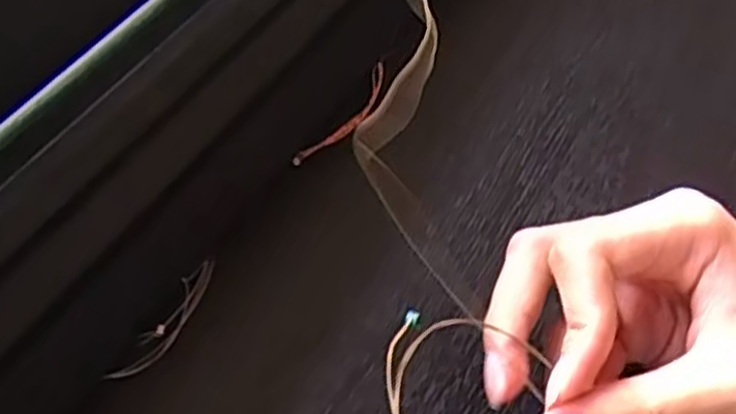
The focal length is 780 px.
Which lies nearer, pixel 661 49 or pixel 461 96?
pixel 461 96

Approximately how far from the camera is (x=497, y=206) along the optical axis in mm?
316

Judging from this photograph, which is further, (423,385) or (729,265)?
(423,385)

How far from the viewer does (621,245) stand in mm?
233

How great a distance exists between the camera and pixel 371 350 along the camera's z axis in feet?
0.925

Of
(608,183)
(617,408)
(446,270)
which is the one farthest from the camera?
(608,183)

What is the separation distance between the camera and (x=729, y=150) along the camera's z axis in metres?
0.353

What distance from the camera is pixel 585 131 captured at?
1.119ft

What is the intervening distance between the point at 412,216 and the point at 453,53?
83 millimetres

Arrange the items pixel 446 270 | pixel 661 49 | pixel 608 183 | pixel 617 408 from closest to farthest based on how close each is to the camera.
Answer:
pixel 617 408
pixel 446 270
pixel 608 183
pixel 661 49

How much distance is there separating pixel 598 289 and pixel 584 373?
2.4 centimetres

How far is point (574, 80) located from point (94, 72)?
20.7 cm

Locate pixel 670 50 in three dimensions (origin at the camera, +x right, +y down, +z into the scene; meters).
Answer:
(0.144, -0.074, 0.372)

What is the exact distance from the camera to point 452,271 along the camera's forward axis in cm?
29.8

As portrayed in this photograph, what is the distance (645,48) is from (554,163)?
0.088 m

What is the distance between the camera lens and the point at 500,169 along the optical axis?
32.5cm

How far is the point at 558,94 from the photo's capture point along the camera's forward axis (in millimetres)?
349

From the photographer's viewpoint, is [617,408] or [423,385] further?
[423,385]

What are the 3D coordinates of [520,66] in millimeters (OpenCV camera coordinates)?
(69, -63, 354)

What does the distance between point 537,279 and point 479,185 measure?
3.12 inches

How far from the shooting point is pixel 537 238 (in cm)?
25.6

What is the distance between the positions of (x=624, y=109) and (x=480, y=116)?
0.228 ft

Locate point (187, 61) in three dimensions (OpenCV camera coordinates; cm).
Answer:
(-5.8, -4.7, 25.1)
